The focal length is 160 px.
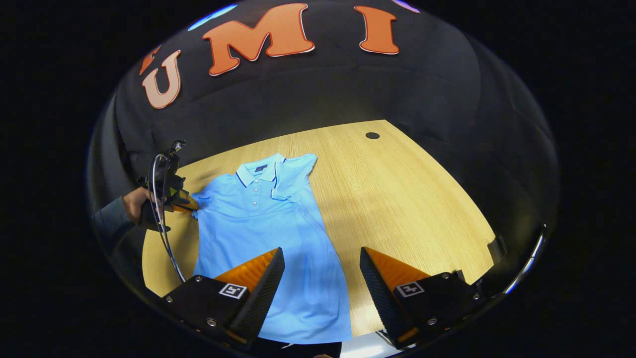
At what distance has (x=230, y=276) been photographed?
8.1cm

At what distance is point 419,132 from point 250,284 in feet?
2.535

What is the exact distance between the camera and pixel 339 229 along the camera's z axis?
0.281 m

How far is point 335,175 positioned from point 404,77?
503 mm

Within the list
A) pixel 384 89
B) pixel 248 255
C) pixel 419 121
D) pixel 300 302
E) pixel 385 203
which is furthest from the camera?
pixel 419 121

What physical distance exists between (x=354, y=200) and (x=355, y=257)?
0.446 ft

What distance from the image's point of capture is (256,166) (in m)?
0.470

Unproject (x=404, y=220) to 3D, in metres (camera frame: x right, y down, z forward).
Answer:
(0.167, 0.082, 0.270)

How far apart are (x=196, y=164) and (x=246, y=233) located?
0.554 m

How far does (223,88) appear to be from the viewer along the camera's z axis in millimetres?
367

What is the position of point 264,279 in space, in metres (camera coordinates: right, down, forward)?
(-0.037, 0.074, 0.084)

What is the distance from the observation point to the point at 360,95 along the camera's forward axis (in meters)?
0.482

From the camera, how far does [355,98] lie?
494 mm

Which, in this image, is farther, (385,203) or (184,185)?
(184,185)

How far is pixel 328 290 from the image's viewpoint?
19.4 cm

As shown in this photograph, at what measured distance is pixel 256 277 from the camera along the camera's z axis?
8.6cm

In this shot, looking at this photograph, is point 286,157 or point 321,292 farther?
point 286,157

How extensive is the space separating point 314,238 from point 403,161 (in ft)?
1.076

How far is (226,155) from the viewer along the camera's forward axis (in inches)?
22.49

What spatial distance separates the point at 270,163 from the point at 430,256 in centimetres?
47.6

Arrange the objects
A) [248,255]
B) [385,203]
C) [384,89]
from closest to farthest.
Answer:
[248,255] < [385,203] < [384,89]

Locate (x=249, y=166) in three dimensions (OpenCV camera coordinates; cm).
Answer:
(-22.4, -6.2, 47.7)

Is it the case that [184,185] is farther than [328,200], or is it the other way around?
[184,185]
